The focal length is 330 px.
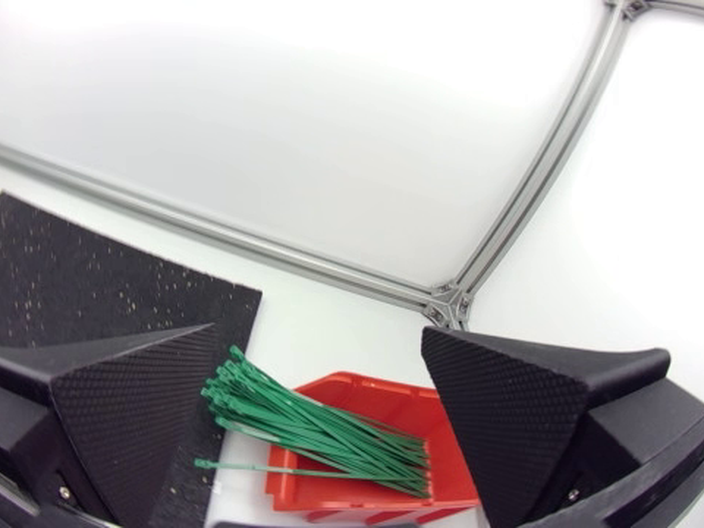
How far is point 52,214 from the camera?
411mm

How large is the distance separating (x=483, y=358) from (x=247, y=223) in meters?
0.574

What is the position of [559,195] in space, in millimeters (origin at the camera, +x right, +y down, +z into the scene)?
(345, -107, 466)

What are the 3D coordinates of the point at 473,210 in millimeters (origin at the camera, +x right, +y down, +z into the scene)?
(222, -95, 575)

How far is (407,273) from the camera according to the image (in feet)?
2.175

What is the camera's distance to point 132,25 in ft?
1.155

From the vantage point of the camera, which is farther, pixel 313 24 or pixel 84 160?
pixel 84 160

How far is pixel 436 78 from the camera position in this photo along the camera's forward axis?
17.26 inches

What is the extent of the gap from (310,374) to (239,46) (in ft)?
1.633

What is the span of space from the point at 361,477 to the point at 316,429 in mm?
75

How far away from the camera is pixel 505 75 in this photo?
1.397 feet

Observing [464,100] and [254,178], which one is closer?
[464,100]

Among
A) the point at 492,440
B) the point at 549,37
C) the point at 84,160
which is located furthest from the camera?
the point at 84,160

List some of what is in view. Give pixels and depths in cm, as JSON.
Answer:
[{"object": "red box", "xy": [358, 386], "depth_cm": 33.0}]

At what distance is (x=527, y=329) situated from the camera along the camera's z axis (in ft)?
1.535

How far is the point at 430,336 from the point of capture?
0.103 metres

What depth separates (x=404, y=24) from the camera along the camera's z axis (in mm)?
388

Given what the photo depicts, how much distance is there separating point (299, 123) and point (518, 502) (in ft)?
1.721
